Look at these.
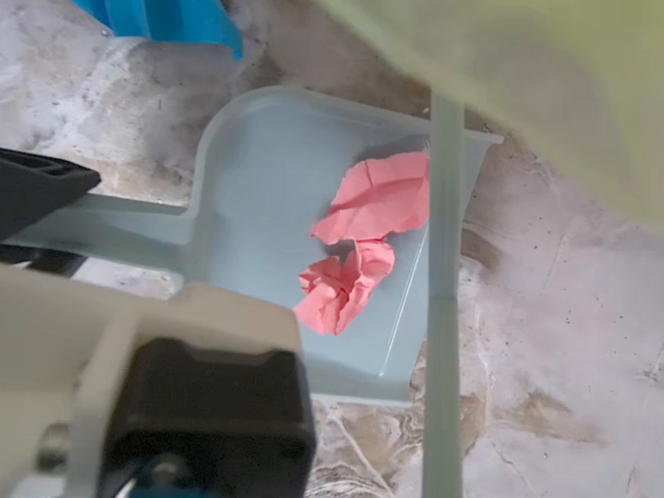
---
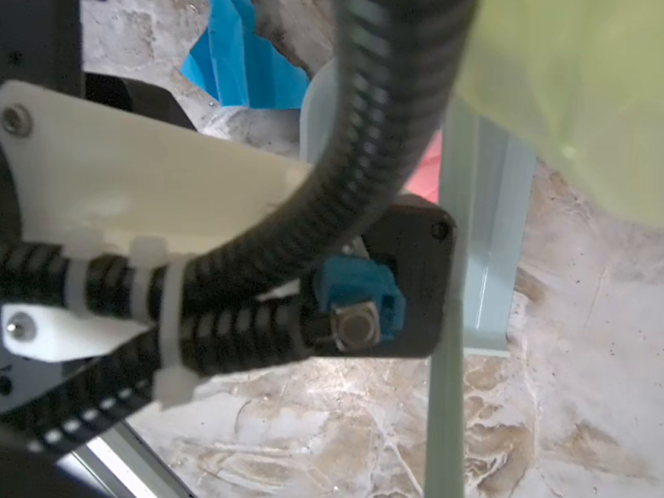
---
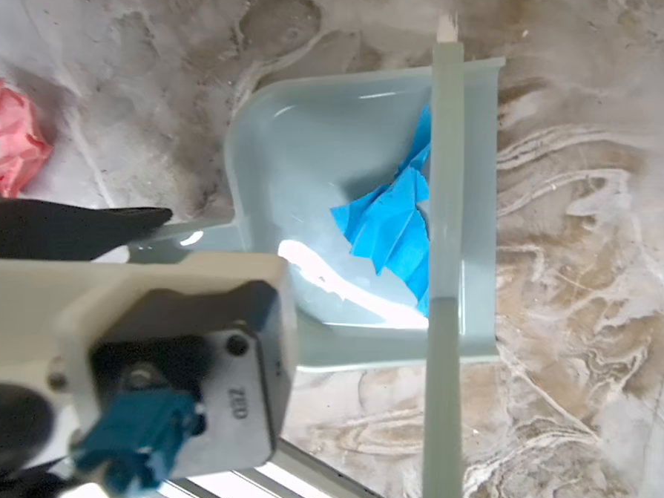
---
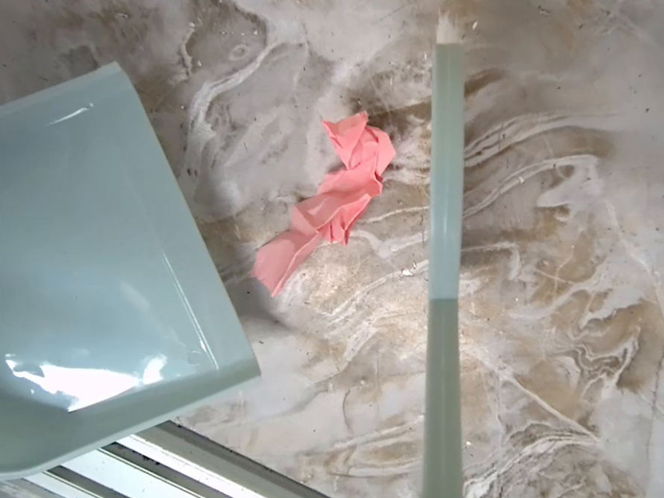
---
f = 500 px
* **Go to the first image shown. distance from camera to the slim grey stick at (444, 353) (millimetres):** 106
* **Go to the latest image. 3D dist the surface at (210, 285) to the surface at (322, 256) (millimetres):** 49
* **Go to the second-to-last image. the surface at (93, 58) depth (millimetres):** 251
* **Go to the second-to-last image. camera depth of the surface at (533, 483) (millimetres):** 257
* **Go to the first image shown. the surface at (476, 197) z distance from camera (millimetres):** 220
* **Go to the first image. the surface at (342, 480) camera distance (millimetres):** 273
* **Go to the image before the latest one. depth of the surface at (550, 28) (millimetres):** 192
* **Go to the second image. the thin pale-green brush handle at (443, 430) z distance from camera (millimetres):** 96
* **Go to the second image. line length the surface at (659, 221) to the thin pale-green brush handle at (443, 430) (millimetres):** 189
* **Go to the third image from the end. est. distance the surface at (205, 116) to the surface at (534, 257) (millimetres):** 174
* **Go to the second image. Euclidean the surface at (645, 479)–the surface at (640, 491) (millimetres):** 8
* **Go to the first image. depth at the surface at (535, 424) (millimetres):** 249
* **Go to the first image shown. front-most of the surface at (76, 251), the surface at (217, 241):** surface at (76, 251)
